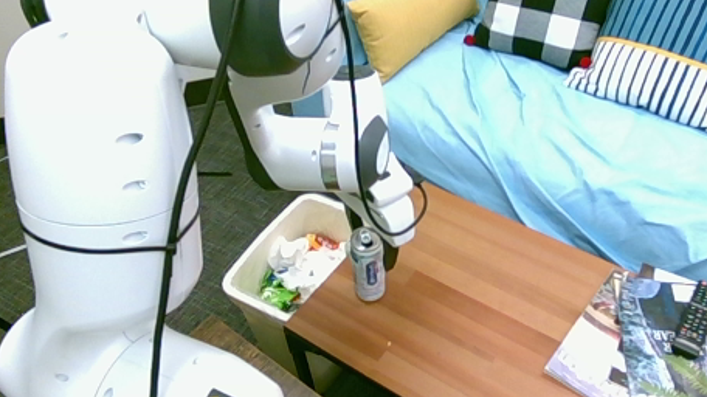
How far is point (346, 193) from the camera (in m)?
0.994
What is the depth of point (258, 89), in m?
0.616
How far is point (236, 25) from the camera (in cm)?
38.0
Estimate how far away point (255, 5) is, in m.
0.373
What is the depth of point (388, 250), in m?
0.985
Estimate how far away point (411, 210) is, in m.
0.907
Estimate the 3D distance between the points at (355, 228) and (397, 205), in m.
0.183
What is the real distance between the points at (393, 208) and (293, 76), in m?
0.488
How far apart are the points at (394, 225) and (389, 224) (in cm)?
0.8
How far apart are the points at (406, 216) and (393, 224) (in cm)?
2.5
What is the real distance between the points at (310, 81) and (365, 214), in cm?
40.5
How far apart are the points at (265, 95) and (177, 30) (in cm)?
22.7
